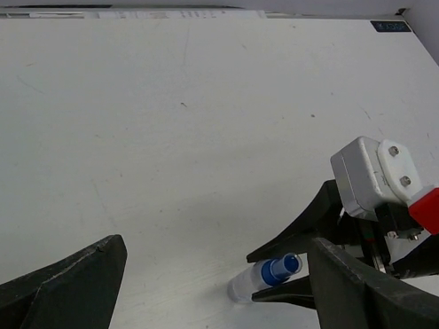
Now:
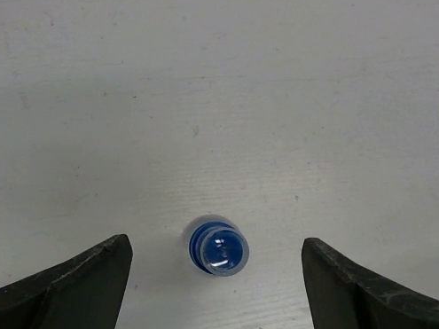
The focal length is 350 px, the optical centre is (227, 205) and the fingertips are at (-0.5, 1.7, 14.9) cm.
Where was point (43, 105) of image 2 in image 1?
[125, 223]
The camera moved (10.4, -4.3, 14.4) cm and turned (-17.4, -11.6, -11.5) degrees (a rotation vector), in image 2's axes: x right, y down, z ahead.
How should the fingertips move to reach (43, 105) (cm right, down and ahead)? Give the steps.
In image 1: (125, 223)
Lens distortion: small
Without the rotation = (125, 223) rotated by (17.4, 11.6, 11.5) degrees = (205, 103)
Disparity in x = 205 - 43 = 162 px
Pixels from centre = 205 - 227 = -22 px
Depth = (focal length * move right - pixels from centre * move ahead) / disparity = (350 * 10.4 - (-22) * 14.4) / 162 = (3640 - (-316.8)) / 162 = 3956.8 / 162 = 24.4 cm
Right of the camera ~ -13.0 cm
Down from the camera ~ -7.0 cm
From the fingertips = (right, down, depth) - fingertips = (-13.0, -7.0, 24.4) - (-0.5, 1.7, 14.9) = (-12.5, -8.7, 9.5) cm
Is that point where the fingertips would close? no
